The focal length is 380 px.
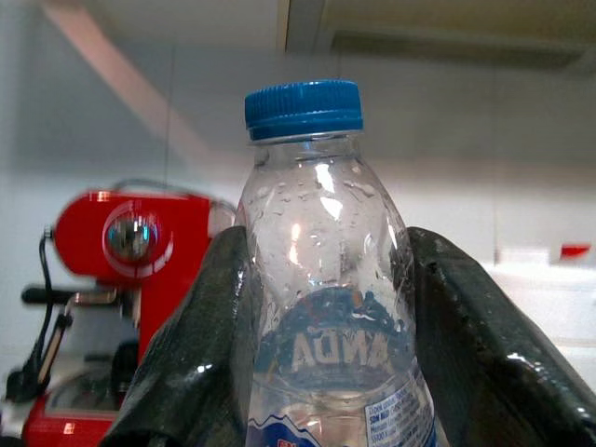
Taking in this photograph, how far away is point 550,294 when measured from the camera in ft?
1.315

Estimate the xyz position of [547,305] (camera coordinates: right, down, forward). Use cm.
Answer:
(26.5, 9.2, 40.0)

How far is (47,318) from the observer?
18.58 inches

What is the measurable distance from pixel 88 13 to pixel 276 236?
0.706 metres

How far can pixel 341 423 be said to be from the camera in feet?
0.285

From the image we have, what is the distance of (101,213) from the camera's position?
39.6cm

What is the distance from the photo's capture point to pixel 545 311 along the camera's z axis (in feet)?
1.308

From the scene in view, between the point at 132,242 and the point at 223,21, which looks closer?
the point at 132,242

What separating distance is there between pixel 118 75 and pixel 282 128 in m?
0.657

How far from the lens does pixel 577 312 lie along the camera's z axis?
15.67 inches

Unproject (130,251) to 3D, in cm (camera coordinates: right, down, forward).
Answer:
(-17.5, 3.4, 38.9)

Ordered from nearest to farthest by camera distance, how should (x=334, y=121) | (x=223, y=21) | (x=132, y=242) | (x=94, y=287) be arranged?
(x=334, y=121) → (x=132, y=242) → (x=94, y=287) → (x=223, y=21)

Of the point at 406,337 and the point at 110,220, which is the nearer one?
the point at 406,337

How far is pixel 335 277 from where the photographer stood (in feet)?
0.283

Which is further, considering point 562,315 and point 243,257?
point 562,315

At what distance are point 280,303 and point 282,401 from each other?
2.5cm

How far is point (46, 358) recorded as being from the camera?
0.407m

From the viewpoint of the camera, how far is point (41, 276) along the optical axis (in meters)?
0.575

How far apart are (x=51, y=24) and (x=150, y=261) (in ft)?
1.628

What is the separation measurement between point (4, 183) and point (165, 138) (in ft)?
0.848

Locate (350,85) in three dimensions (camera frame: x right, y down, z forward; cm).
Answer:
(1.1, -2.9, 8.2)

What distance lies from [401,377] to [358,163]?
5.2 centimetres

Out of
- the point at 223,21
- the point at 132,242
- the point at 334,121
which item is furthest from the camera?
the point at 223,21
